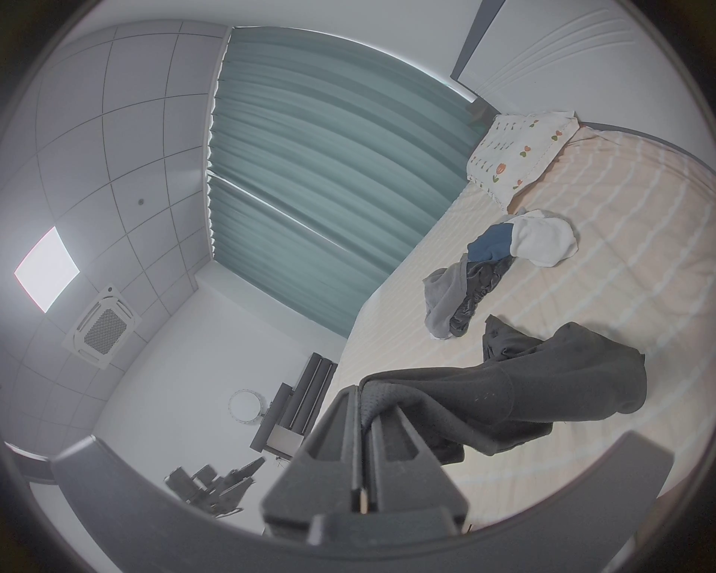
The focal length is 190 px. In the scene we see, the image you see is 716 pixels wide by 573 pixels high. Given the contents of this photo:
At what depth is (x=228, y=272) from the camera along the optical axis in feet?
9.864

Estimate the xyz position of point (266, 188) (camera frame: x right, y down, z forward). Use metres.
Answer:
(-0.968, -1.049, 1.817)

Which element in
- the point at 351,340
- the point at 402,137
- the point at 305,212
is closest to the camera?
the point at 402,137

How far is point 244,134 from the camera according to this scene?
1.449 m

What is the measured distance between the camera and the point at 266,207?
1978 millimetres

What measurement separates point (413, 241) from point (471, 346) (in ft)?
4.801

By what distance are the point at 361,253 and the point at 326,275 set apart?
0.612m

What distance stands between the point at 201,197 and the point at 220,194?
0.330m

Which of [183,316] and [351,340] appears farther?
[183,316]

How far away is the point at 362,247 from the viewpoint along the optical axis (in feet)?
6.578

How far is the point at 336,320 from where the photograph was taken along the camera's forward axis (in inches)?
119.73

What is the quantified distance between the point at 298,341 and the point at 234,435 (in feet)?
5.716

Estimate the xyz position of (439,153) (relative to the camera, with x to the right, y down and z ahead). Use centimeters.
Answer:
(63.0, -101.5, 122.6)

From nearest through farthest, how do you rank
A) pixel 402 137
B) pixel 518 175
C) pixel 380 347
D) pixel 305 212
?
1. pixel 518 175
2. pixel 380 347
3. pixel 402 137
4. pixel 305 212

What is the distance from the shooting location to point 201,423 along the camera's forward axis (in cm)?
190.1

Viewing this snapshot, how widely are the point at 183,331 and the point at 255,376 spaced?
1412 millimetres

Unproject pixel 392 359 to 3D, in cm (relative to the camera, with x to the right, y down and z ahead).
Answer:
(15.8, 32.6, 82.7)

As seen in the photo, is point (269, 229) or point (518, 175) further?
point (269, 229)

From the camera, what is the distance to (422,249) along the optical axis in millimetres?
1265

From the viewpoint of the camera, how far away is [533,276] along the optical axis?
363mm

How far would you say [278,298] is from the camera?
3125 millimetres

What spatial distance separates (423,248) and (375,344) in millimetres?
698

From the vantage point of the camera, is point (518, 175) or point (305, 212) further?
point (305, 212)
